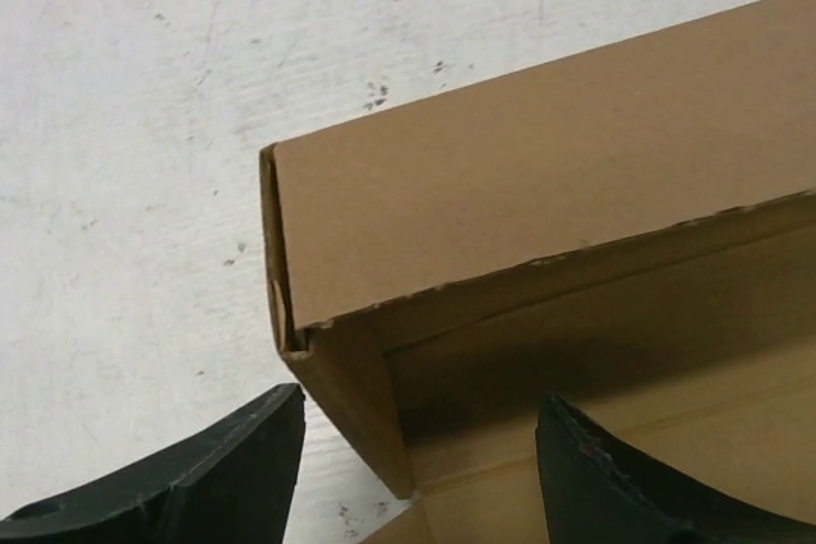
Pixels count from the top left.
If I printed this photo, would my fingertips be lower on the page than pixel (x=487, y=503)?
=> No.
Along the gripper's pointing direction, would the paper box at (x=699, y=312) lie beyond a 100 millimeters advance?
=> No.
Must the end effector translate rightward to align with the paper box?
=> Yes.
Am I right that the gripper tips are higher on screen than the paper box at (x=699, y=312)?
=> No.
